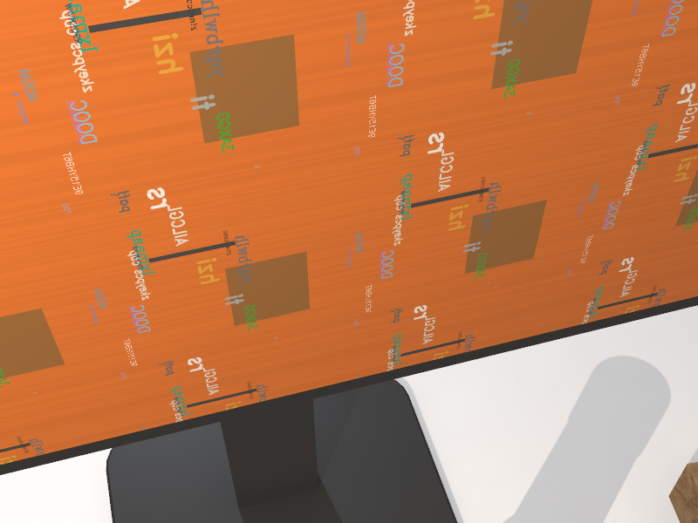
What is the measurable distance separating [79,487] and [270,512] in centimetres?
13.6

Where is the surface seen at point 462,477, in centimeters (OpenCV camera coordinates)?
(7.9, 15.0, 64.2)

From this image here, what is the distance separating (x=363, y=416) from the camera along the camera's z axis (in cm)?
66.2

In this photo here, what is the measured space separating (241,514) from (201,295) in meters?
0.241

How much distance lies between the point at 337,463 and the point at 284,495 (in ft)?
0.141

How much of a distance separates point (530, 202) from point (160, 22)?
0.675 ft

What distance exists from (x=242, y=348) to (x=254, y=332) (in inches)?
0.51

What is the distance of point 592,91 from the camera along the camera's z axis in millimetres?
398

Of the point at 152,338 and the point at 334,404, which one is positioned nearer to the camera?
the point at 152,338

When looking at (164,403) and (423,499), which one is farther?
(423,499)

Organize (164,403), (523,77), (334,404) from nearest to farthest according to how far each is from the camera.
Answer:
(523,77)
(164,403)
(334,404)

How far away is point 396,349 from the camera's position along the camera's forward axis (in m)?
0.506

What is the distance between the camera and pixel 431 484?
0.627 meters

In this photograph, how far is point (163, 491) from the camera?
625 mm

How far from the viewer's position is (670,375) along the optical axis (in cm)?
69.6

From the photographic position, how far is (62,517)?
0.623 metres

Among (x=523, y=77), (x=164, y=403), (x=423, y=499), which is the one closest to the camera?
(x=523, y=77)

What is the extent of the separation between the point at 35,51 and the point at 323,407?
0.407 meters

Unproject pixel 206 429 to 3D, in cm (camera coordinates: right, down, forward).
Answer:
(-10.1, 11.9, 65.5)

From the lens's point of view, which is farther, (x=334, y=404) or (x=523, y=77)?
(x=334, y=404)

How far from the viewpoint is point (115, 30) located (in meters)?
0.312

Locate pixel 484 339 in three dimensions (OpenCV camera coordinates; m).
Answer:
(0.077, 0.044, 0.524)

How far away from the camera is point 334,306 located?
46.2cm
